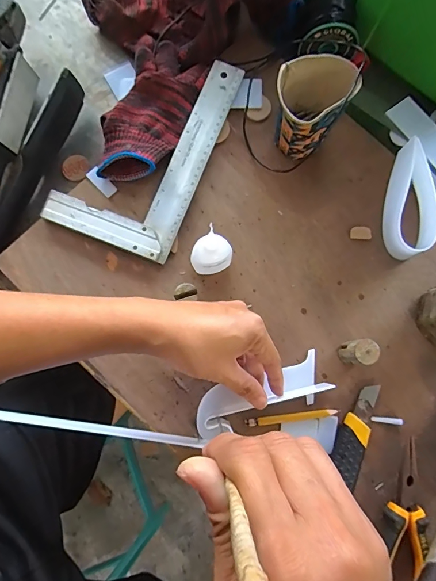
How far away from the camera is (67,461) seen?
47.4cm

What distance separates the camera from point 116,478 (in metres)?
1.105

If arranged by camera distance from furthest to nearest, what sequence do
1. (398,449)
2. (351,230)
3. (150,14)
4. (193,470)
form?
(150,14), (351,230), (398,449), (193,470)

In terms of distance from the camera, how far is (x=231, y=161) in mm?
455

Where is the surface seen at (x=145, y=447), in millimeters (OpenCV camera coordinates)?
(-213, 463, 1121)

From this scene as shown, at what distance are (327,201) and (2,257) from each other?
0.380 meters

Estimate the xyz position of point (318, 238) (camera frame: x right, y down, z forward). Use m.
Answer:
(0.117, -0.060, 0.442)

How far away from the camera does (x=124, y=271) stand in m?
0.433

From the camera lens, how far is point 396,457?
1.302ft

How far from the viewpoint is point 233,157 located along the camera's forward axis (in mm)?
455

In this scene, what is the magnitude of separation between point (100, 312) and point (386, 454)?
327mm

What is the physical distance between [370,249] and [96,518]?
3.558 feet

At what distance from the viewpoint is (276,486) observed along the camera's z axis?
156mm

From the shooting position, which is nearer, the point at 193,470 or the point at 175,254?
the point at 193,470

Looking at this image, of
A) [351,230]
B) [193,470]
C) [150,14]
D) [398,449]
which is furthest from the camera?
[150,14]

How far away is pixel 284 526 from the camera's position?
0.142m

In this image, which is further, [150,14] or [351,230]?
[150,14]

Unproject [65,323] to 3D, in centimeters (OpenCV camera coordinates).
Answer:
(-11.1, 2.4, 27.6)

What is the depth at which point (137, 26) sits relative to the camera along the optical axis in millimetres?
491

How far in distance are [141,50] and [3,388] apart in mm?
461

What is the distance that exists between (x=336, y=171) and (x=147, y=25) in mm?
311

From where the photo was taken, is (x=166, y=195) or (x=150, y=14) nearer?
(x=166, y=195)

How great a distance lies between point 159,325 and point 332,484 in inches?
6.76
